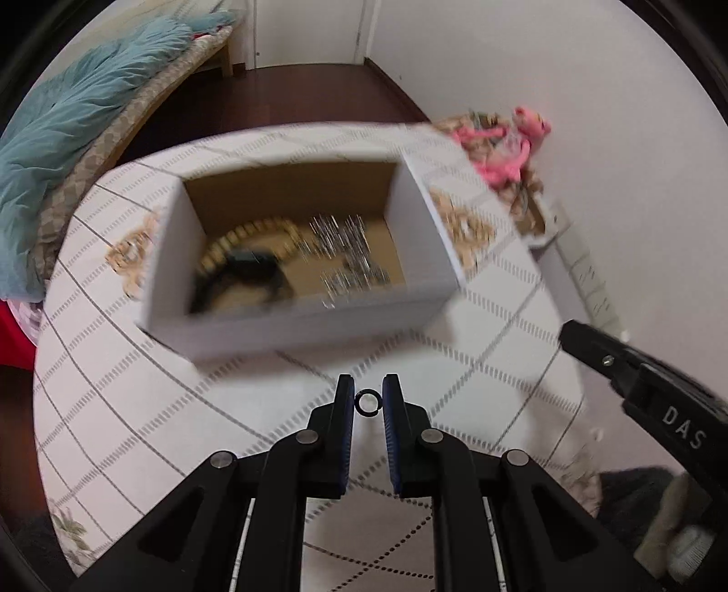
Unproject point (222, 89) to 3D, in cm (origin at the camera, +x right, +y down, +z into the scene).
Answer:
(-92.7, -141.9, 120.4)

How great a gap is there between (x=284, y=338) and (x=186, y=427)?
0.099 m

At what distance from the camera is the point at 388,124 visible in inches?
45.69

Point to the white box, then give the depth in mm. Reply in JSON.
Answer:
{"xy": [296, 328], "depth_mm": 151}

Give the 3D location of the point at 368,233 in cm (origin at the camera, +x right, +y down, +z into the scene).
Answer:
(0.2, -6.7, 23.9)

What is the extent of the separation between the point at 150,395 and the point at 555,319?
36.5 cm

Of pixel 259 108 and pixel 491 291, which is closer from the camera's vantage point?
pixel 491 291

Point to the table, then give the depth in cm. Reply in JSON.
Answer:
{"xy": [137, 410], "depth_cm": 14.6}

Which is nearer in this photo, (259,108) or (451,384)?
(451,384)

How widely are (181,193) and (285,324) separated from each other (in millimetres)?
130

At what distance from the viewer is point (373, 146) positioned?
12.04 inches

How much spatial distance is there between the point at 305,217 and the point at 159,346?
0.532 ft

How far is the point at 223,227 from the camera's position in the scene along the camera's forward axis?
21.1cm

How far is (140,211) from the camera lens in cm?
21.9

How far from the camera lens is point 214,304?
189 millimetres

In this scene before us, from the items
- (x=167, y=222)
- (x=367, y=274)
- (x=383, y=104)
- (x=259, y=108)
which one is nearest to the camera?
(x=167, y=222)

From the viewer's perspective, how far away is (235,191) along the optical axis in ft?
0.604

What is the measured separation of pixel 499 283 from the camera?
0.796 feet

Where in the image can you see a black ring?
[366, 403]

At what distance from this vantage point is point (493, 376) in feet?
0.663
